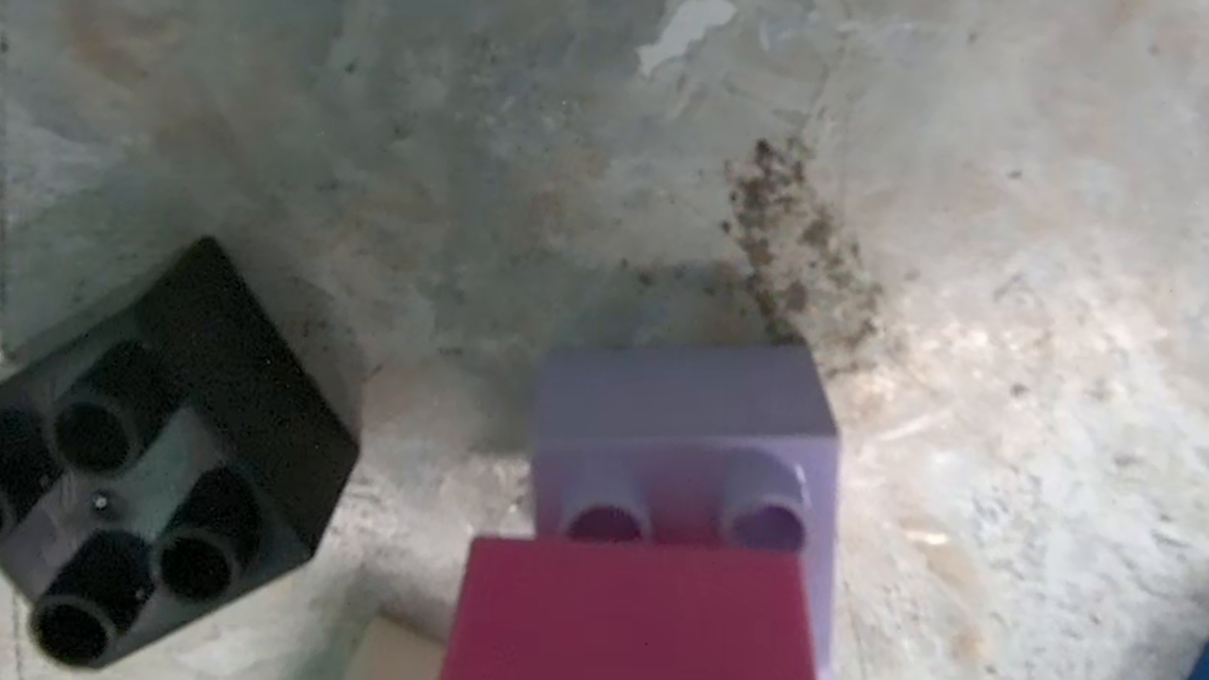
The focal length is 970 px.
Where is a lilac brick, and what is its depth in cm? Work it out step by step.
Position in the image: (684, 442)
Endpoints: (534, 495), (834, 509)
Apparent span = √((834 - 534)² + (509 - 495)²) = 300 px
Physical span ≈ 3.2 cm
Depth = focal length · physical span / apparent span = 970 · 3.2 / 300 = 10.3 cm
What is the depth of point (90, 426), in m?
0.097
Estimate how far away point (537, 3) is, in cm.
10.4
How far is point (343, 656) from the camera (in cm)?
13.2
